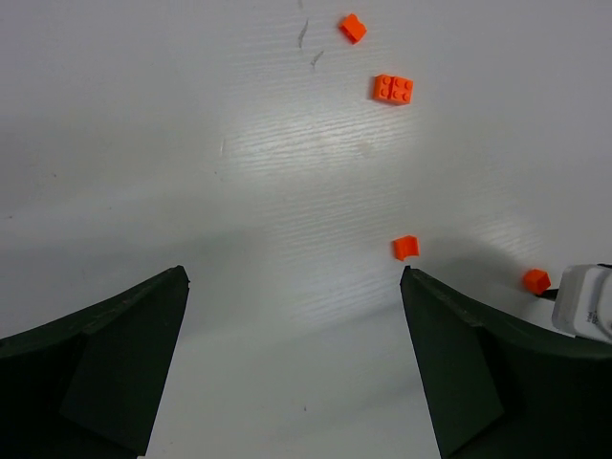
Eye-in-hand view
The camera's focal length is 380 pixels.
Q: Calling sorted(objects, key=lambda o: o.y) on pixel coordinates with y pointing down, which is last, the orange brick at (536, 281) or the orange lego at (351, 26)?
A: The orange brick
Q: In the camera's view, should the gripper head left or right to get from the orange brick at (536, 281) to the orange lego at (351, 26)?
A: Left
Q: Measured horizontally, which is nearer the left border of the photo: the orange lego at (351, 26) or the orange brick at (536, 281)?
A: The orange lego
